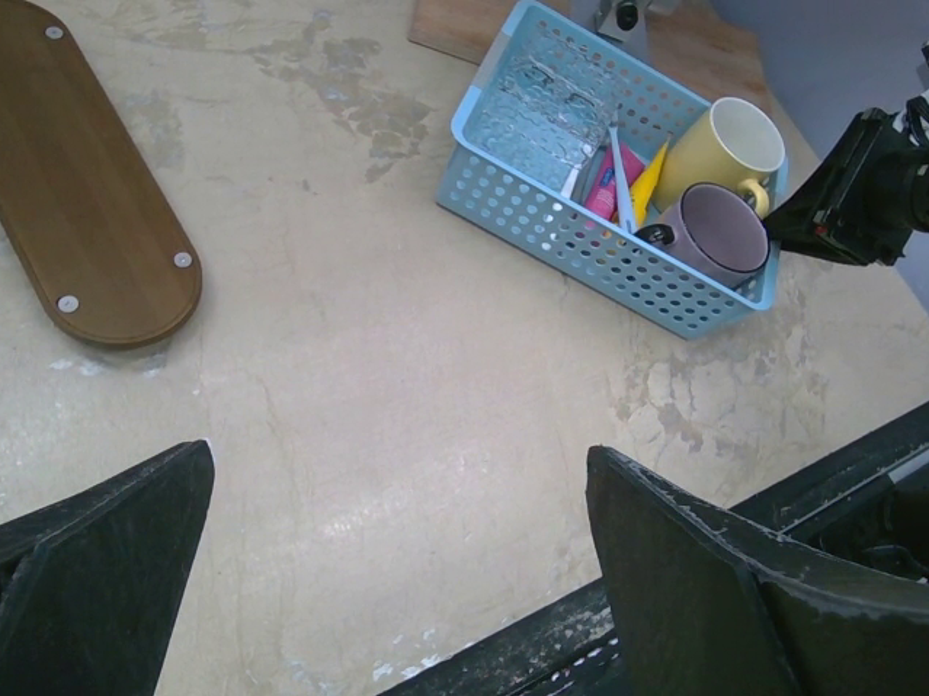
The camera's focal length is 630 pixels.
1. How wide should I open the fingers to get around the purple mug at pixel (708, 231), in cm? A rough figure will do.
Around 9 cm across.
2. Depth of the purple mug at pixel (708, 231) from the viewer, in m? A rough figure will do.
About 0.53 m from the camera.
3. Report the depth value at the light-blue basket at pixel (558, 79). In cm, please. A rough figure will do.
It's 62 cm away.
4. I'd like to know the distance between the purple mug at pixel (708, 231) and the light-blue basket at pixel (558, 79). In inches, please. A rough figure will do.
I get 9 in.
